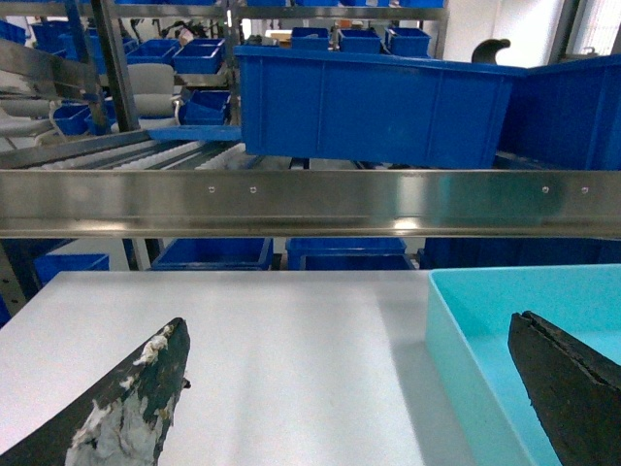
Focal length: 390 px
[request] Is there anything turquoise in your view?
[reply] Yes, there is a turquoise container on the right.
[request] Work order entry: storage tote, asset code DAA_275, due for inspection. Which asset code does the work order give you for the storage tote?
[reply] The asset code is DAA_275.
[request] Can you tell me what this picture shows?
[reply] It shows a white surface with part of a turquoise container on it, in front of a metal-railed structure with blue bins, with two dark gripper fingers at the bottom.
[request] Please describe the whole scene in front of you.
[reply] Two dark gripper fingers, the left one with a worn, pale edge, reach in from the bottom over a white surface, with part of a turquoise container at the right. Behind it, a wide metal rail runs across the view, with a large blue bin above it. More blue bins and metal framework fill the background.
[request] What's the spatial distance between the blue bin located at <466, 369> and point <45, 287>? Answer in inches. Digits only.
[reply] 23.3
